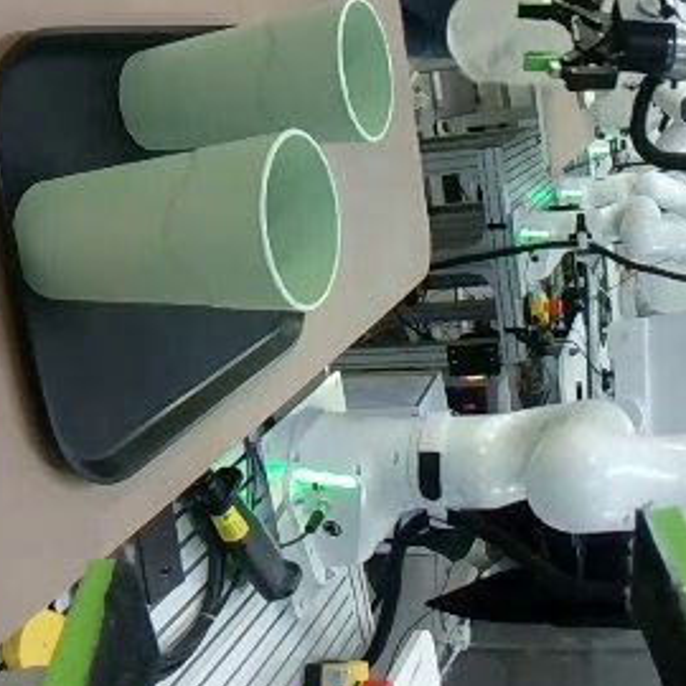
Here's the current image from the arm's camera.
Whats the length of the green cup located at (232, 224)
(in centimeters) 17.2 cm end to end.
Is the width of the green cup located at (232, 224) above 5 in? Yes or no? no
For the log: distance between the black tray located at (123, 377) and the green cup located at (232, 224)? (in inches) Straight line: 7.9 in.
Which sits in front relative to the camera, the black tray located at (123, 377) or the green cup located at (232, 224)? The green cup is closer to the camera.
